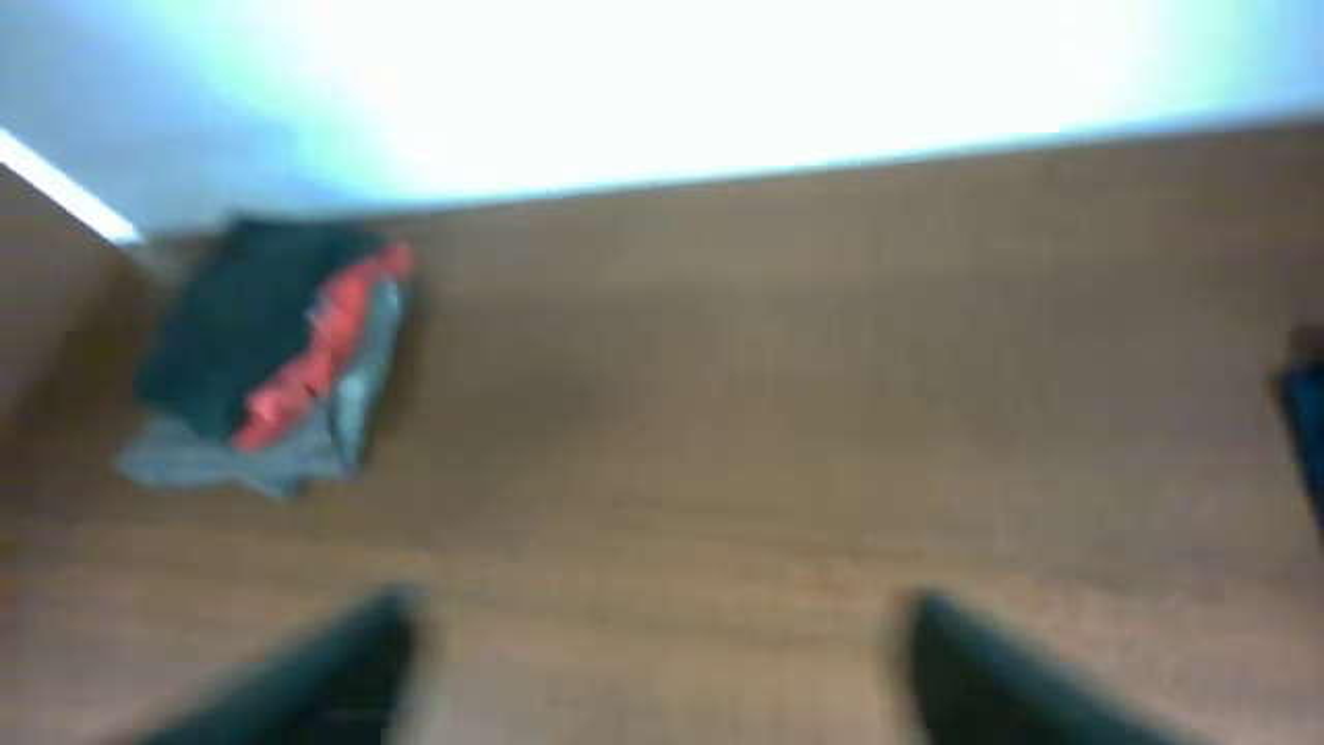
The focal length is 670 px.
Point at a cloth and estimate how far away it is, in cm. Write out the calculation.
Pixel: (232, 332)
Opposite edges: (173, 414), (314, 224)
Size in the image = √((314 - 173)² + (414 - 224)²) = 237 px
True size ≈ 23.5 cm
Distance from the camera = focal length × true size / size in the image = 670 × 23.5 / 237 = 66.4 cm
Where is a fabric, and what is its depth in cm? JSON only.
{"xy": [172, 456], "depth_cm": 66.2}
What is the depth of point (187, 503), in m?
0.678
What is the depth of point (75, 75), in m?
0.738
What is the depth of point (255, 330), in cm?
62.7
